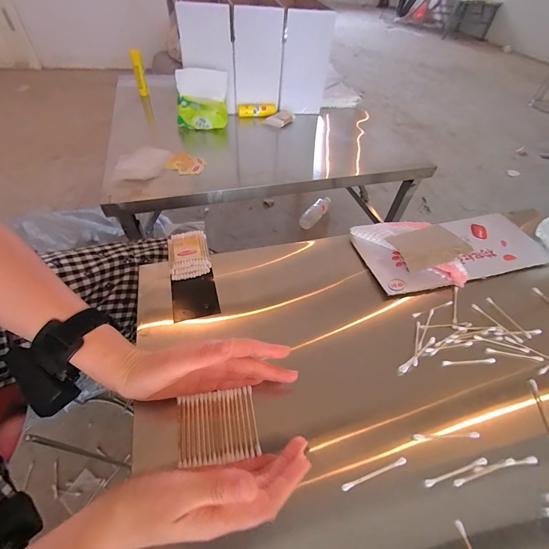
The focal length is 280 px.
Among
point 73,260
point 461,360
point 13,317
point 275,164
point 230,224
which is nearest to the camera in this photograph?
point 13,317

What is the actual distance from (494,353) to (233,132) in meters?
0.869

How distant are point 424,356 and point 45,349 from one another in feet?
1.361

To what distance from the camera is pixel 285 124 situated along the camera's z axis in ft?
2.707

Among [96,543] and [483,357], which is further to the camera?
[483,357]

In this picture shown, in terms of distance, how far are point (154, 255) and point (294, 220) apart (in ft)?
3.102

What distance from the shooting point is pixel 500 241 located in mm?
513

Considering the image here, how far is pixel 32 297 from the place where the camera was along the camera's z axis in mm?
248

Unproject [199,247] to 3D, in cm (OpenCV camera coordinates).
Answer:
(-11.7, -4.3, 43.5)

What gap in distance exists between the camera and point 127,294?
42.3 cm

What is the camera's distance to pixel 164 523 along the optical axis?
180 mm

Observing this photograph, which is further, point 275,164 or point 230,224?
point 230,224

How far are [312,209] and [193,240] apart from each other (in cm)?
91.3

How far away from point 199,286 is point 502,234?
565 mm

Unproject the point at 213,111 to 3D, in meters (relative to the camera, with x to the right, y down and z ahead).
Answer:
(-0.164, -0.433, 0.741)

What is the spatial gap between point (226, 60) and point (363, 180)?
0.469 m

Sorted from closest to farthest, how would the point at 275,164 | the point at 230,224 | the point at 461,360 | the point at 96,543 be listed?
the point at 96,543 < the point at 461,360 < the point at 275,164 < the point at 230,224

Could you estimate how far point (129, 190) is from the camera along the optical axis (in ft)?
1.815

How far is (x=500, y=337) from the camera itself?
1.244ft

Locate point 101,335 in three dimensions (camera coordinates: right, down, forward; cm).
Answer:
(-16.1, 5.7, 25.9)

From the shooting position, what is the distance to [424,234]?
46.8cm

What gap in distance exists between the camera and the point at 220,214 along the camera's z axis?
1272 mm

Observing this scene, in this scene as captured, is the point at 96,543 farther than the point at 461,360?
No
